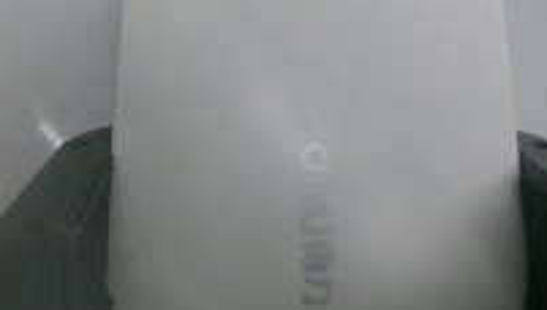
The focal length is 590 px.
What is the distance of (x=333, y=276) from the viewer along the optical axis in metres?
0.084

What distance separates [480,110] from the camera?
89mm

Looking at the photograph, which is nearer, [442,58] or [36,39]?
[442,58]

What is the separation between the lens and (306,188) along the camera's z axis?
85 millimetres

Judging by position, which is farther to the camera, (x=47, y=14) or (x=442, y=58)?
(x=47, y=14)

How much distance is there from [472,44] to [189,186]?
48mm

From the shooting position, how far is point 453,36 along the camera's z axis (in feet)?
0.298

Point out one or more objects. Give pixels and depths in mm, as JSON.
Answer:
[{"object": "white eraser", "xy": [314, 172], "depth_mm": 86}]

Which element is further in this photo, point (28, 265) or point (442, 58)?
point (442, 58)

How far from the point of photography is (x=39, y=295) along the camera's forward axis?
0.069m

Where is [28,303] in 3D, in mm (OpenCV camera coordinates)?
(-29, 17, 69)

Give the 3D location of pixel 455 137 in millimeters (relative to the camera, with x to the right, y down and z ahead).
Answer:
(27, -3, 88)

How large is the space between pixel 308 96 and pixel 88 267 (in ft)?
0.129

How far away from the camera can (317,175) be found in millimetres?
86

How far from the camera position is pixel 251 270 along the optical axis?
0.084 meters

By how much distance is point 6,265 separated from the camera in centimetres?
6.8

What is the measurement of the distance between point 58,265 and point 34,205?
0.010 meters

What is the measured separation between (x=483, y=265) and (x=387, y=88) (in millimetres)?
29
